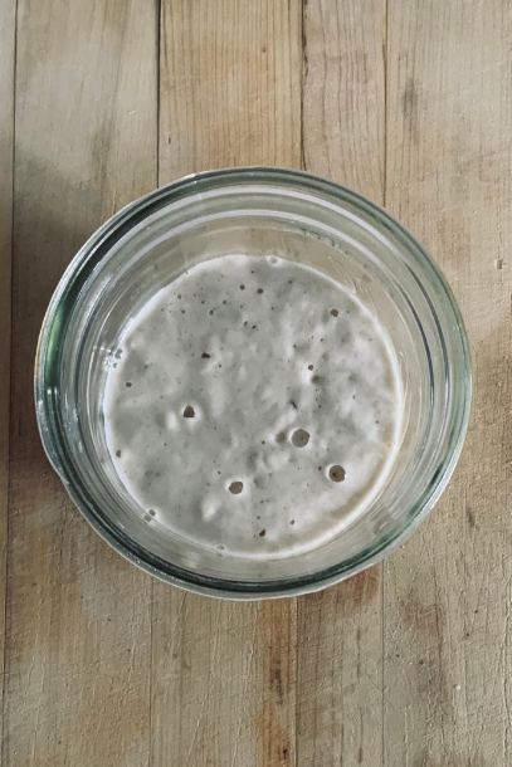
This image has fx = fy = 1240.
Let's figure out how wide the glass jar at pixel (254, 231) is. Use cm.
approx. 11.6 centimetres
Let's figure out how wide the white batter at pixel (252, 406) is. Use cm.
approx. 8.4 centimetres
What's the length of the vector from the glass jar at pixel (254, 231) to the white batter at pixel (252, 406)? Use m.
approx. 0.051 metres
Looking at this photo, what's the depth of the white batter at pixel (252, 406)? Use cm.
approx. 34.1 centimetres
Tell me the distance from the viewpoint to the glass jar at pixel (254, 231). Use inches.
approx. 13.9 inches
